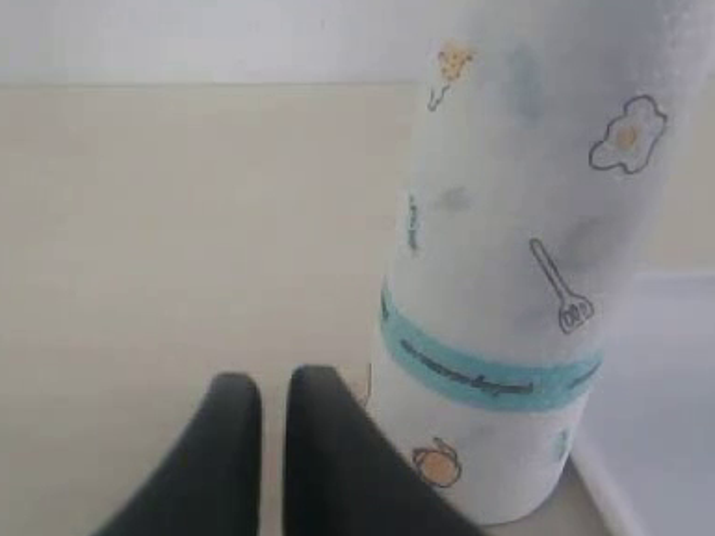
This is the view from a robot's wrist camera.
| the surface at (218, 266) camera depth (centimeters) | 48.0 |
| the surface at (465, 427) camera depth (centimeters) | 32.7 |
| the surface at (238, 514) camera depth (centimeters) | 8.1 |
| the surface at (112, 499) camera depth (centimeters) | 34.5 |
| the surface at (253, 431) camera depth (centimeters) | 9.6 |
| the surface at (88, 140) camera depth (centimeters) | 58.8 |
